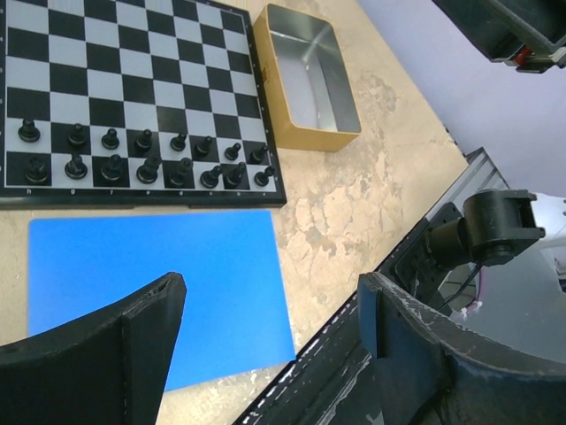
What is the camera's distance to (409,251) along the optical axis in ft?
1.72

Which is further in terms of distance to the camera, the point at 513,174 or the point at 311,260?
the point at 513,174

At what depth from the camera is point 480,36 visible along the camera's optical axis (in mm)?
297

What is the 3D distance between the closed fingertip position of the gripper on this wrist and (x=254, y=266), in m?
0.25

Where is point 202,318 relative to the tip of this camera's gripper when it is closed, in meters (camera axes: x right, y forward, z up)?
(-0.073, 0.209, -0.072)

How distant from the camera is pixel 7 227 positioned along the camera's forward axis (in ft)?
1.04

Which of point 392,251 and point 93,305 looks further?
point 392,251

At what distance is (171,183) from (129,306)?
29.2 cm

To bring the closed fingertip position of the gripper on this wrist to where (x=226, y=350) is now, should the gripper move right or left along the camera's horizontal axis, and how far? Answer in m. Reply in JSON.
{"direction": "left", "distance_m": 0.050}

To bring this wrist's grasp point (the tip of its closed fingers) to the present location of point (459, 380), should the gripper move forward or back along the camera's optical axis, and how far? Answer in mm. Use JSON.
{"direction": "back", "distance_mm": 82}

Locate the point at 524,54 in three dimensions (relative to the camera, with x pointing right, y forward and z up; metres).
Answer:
(0.172, 0.263, 0.112)

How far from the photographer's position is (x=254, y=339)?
37.1 cm

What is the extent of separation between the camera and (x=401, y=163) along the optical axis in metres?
0.60

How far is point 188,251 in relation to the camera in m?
0.37

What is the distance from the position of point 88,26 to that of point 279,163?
24.4cm

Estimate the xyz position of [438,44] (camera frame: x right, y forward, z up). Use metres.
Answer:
(0.287, 0.693, 0.310)

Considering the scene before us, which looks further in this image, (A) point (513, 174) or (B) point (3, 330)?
(A) point (513, 174)

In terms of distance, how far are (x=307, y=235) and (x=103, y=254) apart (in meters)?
0.23

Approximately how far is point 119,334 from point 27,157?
0.30 meters

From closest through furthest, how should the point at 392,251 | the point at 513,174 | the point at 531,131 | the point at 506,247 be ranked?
1. the point at 506,247
2. the point at 392,251
3. the point at 531,131
4. the point at 513,174

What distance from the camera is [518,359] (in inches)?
2.63

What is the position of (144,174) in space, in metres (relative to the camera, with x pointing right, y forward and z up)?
(-0.132, 0.367, 0.036)

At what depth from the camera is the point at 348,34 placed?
25.63 inches

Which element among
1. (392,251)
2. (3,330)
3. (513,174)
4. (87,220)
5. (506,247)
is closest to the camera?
(3,330)

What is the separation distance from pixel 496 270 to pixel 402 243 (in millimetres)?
206

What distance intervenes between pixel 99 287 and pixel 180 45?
284mm

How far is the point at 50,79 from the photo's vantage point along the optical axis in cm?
35.8
